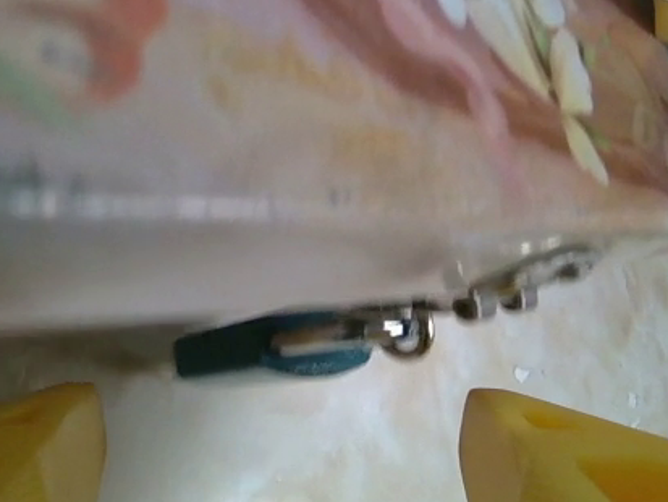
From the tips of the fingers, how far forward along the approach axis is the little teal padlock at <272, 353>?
7 mm.
